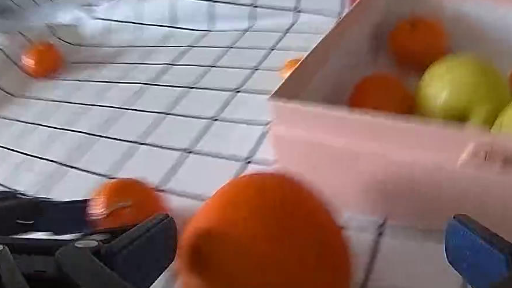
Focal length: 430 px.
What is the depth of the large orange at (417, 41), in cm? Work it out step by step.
Physical span ≈ 4.8 cm
Edges: (394, 59), (441, 23)
Span in the image = √((441 - 394)² + (59 - 23)²) = 59 px
Depth = focal length × physical span / span in the image = 430 × 4.8 / 59 = 35.0 cm
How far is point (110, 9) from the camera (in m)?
0.496
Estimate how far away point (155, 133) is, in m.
0.318
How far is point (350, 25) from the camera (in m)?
0.293
